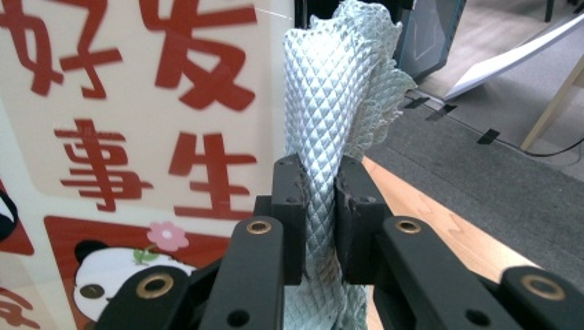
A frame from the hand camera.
### What is the distance between the camera and the point at <462, 189>? Use mm.
Somewhere near 1180 millimeters.

### what is distance of the point at <61, 129> to the camera
Use mm.
Around 128 millimeters.

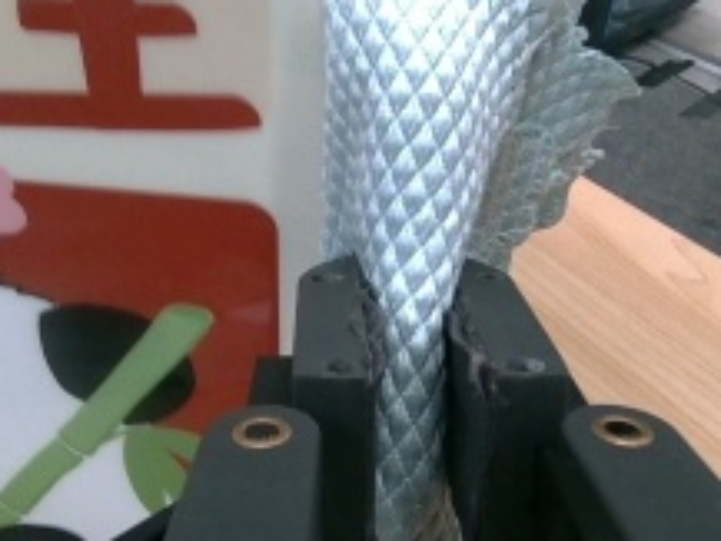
### What is the distance between the camera and the point at <254, 439>? Use mm.
Somewhere near 70 millimeters.

### what is distance of the point at <171, 104> to the camera
Use mm.
Around 108 millimeters.

